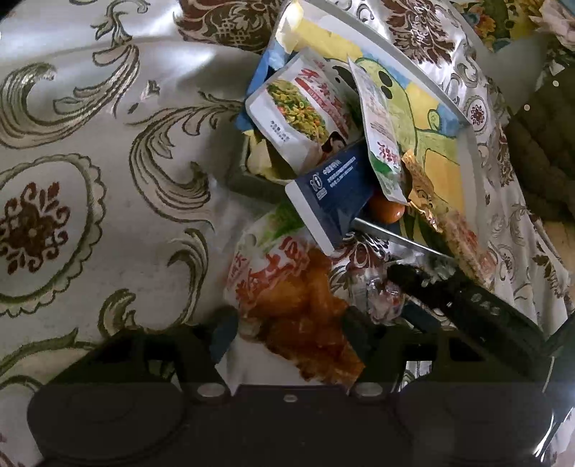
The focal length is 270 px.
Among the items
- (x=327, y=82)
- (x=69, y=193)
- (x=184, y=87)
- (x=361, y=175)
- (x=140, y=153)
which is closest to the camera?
(x=69, y=193)

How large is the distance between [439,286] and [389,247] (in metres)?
0.089

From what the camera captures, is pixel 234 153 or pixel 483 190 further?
pixel 483 190

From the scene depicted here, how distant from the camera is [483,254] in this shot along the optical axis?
10.46 inches

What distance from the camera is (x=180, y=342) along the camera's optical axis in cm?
8.2

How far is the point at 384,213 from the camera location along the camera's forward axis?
22.6 centimetres

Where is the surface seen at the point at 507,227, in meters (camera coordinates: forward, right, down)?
(0.445, 0.475, -0.046)

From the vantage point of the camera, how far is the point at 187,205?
141mm

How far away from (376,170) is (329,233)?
84mm

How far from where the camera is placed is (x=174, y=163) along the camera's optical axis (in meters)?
0.138

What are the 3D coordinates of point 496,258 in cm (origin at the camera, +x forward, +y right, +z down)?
(36.2, 35.2, 1.7)

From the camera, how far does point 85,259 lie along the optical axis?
98 mm

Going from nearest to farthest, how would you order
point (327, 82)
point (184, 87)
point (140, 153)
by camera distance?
1. point (140, 153)
2. point (184, 87)
3. point (327, 82)

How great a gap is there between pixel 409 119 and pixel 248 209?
0.887 ft

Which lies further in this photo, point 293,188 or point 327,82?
point 327,82

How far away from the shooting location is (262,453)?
4.0 centimetres

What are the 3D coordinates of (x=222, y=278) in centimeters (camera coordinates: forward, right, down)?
(14.9, -3.8, 1.7)

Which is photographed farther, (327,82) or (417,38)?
(417,38)

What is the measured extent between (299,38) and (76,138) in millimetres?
238

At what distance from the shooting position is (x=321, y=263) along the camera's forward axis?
0.527 ft

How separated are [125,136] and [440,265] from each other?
325 millimetres

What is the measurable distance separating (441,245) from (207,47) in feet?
0.996

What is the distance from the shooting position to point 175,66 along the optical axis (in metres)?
0.136
